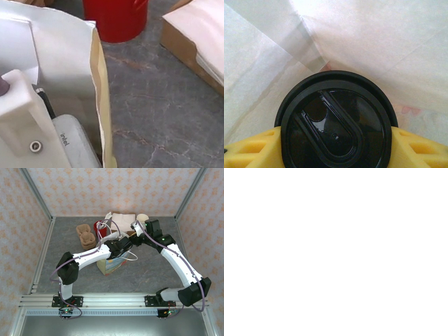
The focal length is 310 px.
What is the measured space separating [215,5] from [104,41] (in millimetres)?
156

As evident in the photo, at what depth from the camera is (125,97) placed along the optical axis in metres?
0.406

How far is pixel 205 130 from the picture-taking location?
1.249ft

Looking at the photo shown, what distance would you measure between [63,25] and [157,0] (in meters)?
0.362

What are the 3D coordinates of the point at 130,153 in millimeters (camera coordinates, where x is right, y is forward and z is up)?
(23, 370, -83)

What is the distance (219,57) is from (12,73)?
0.302m

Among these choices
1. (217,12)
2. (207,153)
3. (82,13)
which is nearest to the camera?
(207,153)

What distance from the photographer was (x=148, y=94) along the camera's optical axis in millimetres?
407

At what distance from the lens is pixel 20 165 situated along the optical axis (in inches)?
5.24

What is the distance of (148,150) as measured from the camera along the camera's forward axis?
14.58 inches

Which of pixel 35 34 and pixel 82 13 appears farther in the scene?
pixel 82 13

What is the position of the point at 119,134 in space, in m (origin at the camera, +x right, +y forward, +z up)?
(0.008, 0.382, -0.062)

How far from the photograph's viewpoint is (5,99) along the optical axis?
119 millimetres

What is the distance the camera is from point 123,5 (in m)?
0.383

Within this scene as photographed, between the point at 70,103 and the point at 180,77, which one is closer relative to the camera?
the point at 70,103

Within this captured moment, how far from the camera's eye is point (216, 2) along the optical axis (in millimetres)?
422

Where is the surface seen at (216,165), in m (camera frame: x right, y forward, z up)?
(0.120, 0.359, -0.095)

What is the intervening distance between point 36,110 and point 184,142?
11.14 inches

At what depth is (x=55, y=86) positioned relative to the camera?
0.164m

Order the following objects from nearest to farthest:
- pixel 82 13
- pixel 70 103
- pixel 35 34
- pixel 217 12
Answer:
pixel 35 34 < pixel 70 103 < pixel 217 12 < pixel 82 13

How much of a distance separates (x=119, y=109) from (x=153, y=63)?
0.268 ft

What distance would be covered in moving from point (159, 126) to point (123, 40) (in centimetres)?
13.6

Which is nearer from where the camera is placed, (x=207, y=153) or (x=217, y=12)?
(x=207, y=153)
